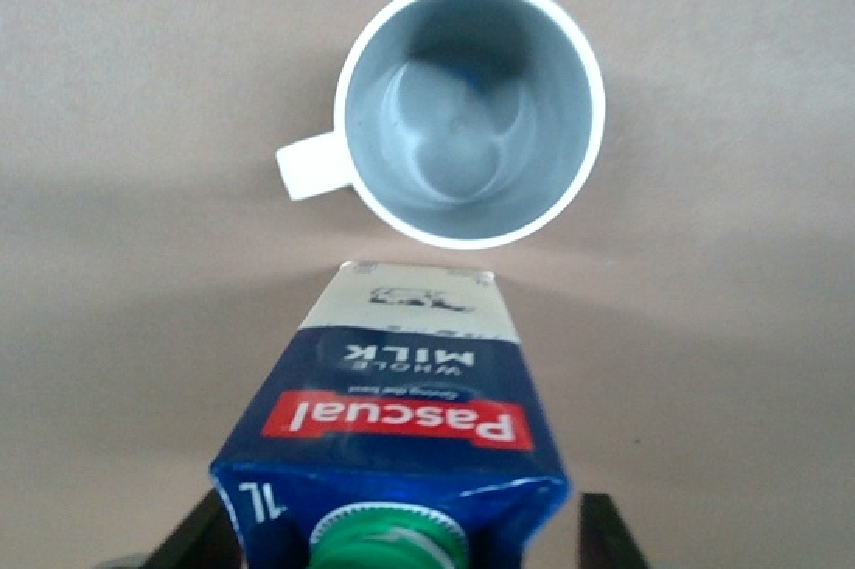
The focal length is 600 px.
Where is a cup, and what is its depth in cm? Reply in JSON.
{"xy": [470, 108], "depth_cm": 27.3}
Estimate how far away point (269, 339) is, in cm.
30.3
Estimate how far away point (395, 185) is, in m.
0.253
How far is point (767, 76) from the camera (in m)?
0.274
